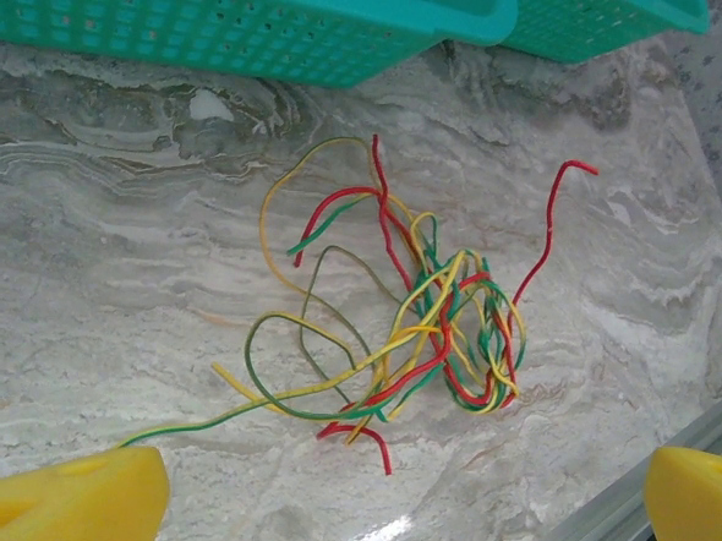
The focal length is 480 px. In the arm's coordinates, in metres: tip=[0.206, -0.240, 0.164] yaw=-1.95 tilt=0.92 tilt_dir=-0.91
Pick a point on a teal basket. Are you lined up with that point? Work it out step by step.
Teal basket: at (335, 43)
Spot straight below the gripper: (218, 461)
Offset right in the image: about 0.016 m
Offset up in the image: about 0.188 m
Image right, in the arm's axes = (cos(yaw), sin(yaw)) = (cos(-1.95), sin(-1.95)) = (-0.370, -0.929)
Image up, in the arm's axes = (-sin(yaw), cos(yaw)) = (0.929, -0.370)
Move = offset right * image right + offset up * image up = 0.016 * (-0.370, -0.929) + 0.188 * (0.929, -0.370) = (0.169, -0.084) m
Target = tip + move = (0.206, -0.240) + (0.169, -0.084) = (0.375, -0.324) m
Distance to move = sqrt(0.169^2 + (-0.084)^2) = 0.189 m
Lined up (within 0.02 m)? 0.189 >= 0.02, so no
